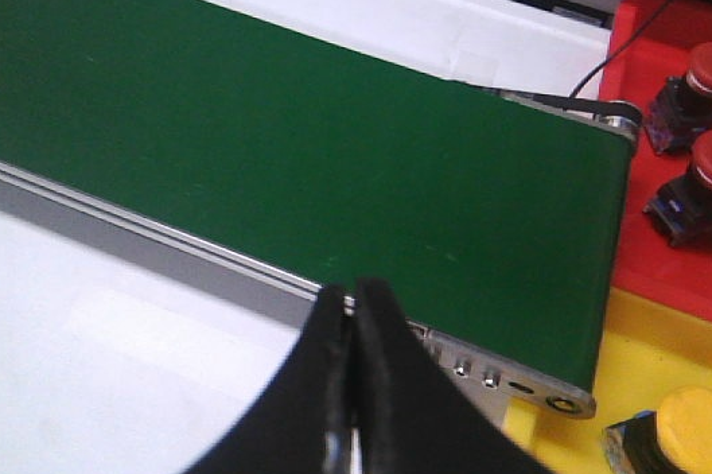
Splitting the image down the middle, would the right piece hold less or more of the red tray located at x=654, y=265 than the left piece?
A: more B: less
A
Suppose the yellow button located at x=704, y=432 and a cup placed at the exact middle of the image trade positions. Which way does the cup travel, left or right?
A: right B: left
A
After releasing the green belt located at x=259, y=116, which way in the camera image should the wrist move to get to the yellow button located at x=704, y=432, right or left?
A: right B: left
A
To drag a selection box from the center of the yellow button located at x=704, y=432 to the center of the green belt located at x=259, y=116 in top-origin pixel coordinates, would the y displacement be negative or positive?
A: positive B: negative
B
